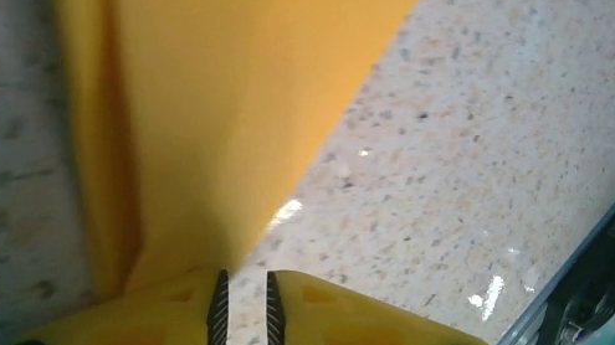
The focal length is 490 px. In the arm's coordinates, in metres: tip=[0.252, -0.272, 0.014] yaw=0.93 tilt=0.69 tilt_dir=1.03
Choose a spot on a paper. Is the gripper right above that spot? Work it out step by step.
Paper: pixel (240, 41)
Going straight down, the gripper lands at: (228, 276)
Gap right in the picture ~ 0.001 m
Gap up in the picture ~ 0.048 m
Picture right, in the arm's axes = (cos(yaw), sin(yaw)) = (cos(0.93), sin(0.93)) = (0.598, 0.802)
Picture up, in the arm's axes = (-sin(yaw), cos(yaw)) = (-0.802, 0.598)
Move = gap right * picture right + gap up * picture up = 0.001 * (0.598, 0.802) + 0.048 * (-0.802, 0.598) = (-0.038, 0.030) m
Target = tip + move = (0.252, -0.272) + (-0.038, 0.030) = (0.214, -0.242) m
Length of the move = sqrt((-0.038)**2 + 0.030**2) = 0.048 m
Lined up (within 0.02 m)? 0.048 >= 0.02, so no
